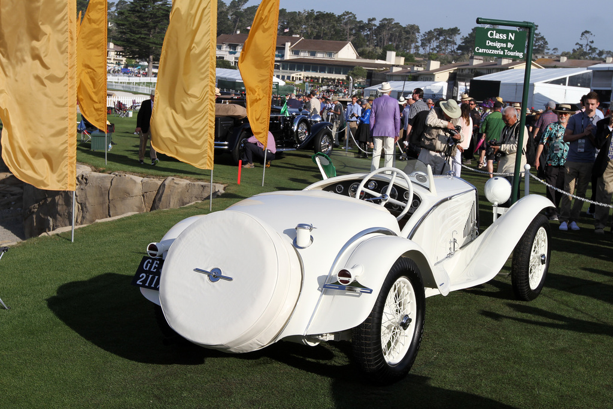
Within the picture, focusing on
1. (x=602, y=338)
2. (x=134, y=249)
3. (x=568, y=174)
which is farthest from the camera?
(x=568, y=174)

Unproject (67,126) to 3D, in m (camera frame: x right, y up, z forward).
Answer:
(-3.04, 1.00, 7.16)

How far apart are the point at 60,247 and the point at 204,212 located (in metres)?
2.40

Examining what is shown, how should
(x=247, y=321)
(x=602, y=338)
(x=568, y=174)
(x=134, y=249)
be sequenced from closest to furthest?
(x=247, y=321)
(x=602, y=338)
(x=134, y=249)
(x=568, y=174)

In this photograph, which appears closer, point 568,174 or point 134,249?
point 134,249

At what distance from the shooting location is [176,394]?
140 inches

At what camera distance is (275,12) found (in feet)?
34.8

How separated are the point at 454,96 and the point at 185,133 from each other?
24260mm

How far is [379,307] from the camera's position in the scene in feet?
11.7

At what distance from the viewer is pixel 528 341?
15.2 ft

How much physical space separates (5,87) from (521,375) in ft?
21.7

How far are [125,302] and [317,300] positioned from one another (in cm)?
237

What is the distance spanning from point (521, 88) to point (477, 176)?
54.1ft

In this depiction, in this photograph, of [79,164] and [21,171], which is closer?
[21,171]

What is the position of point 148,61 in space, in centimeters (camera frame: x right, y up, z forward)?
(-2200, 1980, 7825)

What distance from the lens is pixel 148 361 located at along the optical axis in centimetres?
404

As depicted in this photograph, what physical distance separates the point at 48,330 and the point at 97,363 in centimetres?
82

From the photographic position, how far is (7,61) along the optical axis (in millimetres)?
6969

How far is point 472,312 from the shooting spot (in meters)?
5.27

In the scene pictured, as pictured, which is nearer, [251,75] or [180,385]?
[180,385]

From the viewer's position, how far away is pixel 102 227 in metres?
8.38

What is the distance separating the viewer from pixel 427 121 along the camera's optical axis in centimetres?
844

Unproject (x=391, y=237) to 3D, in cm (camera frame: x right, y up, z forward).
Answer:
(59, -23, 395)
